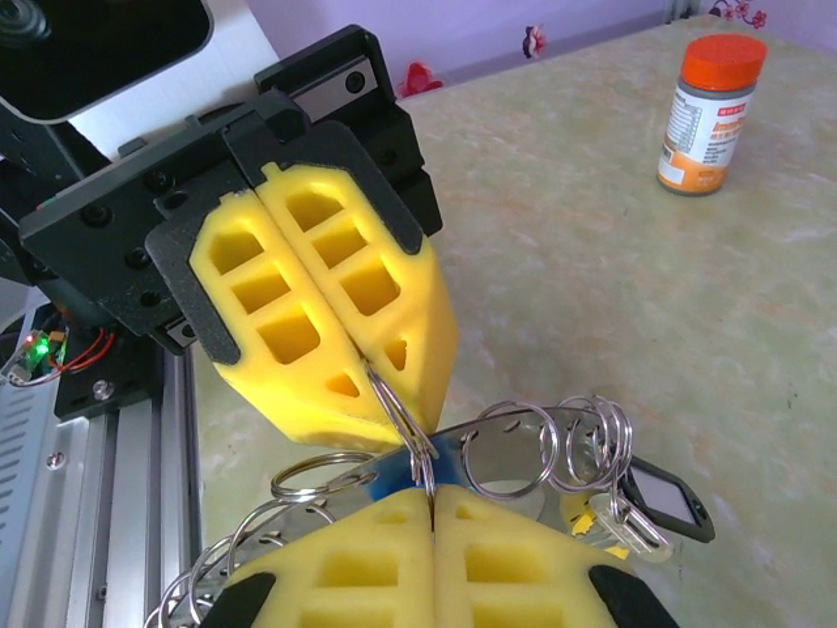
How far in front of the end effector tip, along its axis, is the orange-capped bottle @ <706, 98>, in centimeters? 32.3 centimetres.
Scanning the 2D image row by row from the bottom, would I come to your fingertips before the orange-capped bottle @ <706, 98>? Yes.
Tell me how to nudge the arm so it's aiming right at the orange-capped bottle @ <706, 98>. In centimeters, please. 20.2 centimetres to the right; 6.1 centimetres up.
